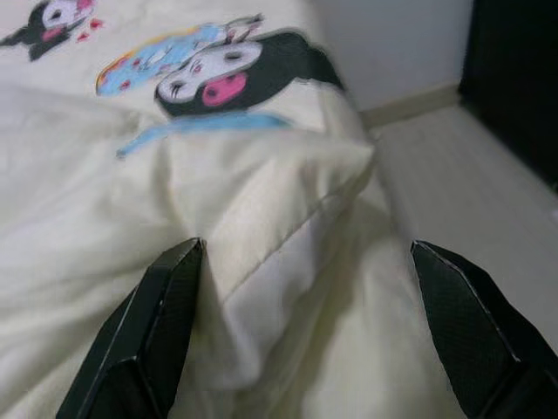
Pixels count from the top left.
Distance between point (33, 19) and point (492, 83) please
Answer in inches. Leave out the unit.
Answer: 37.7
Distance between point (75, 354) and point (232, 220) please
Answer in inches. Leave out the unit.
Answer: 2.1
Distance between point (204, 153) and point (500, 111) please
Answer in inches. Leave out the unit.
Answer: 36.4
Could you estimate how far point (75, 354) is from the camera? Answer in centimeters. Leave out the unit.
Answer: 9.2
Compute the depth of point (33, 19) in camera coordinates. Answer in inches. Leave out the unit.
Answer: 25.0
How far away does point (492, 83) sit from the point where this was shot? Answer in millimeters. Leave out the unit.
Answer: 831
